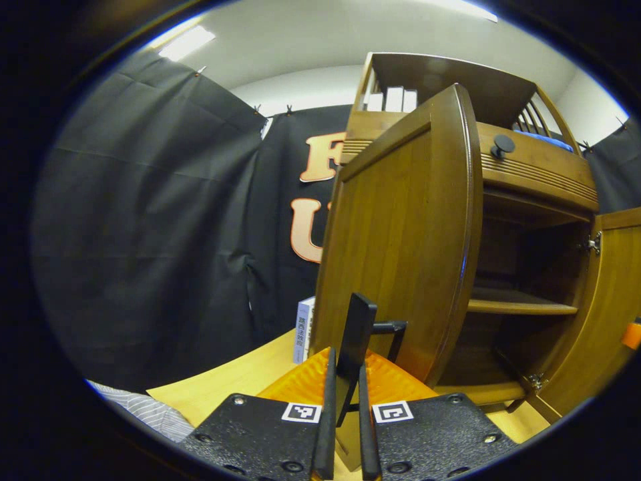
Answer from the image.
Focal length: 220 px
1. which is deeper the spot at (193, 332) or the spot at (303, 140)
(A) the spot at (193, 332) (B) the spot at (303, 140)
(B) the spot at (303, 140)
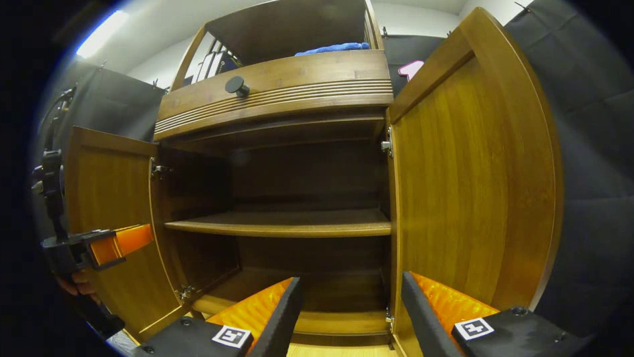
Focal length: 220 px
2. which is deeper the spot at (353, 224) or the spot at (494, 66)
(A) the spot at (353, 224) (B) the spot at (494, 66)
(A) the spot at (353, 224)
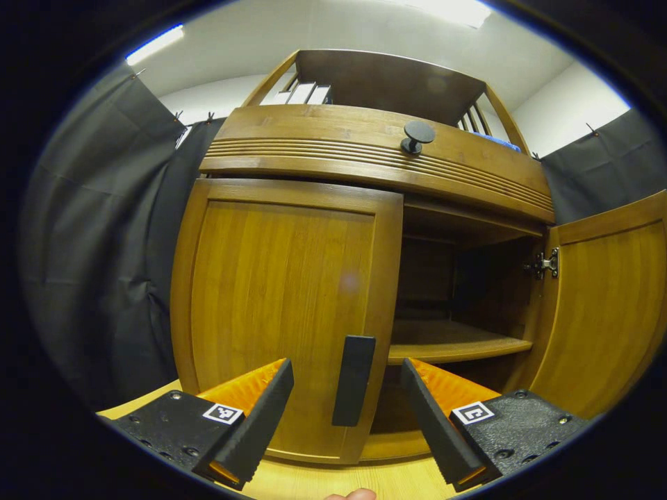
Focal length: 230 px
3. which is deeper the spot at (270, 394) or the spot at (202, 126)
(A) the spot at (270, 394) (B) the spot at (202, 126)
(B) the spot at (202, 126)
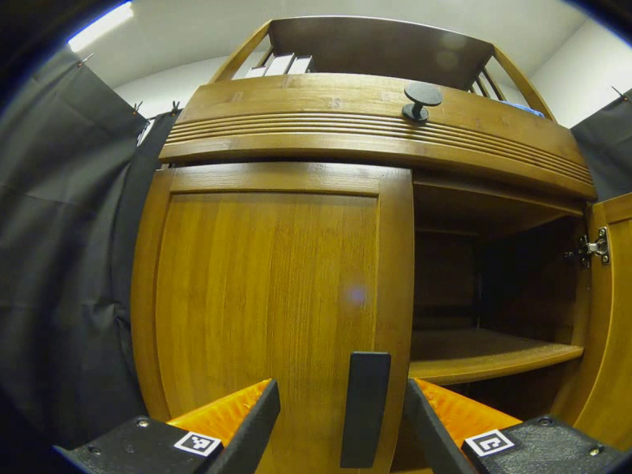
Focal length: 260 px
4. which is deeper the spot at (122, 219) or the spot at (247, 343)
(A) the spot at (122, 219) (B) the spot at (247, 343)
(A) the spot at (122, 219)
